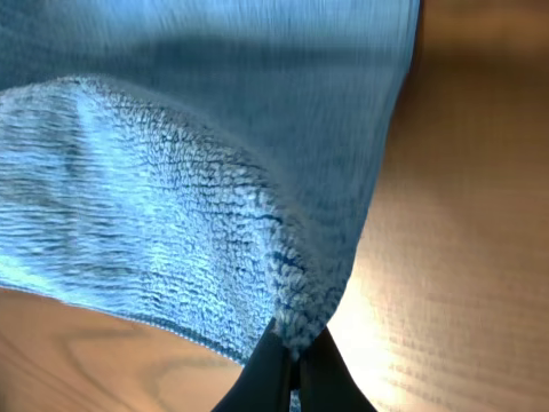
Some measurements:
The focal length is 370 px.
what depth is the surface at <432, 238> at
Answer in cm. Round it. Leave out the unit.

17

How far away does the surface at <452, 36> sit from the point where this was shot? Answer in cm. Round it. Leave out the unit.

15

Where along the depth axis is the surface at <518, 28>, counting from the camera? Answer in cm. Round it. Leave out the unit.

14

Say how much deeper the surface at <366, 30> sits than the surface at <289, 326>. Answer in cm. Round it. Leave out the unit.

9

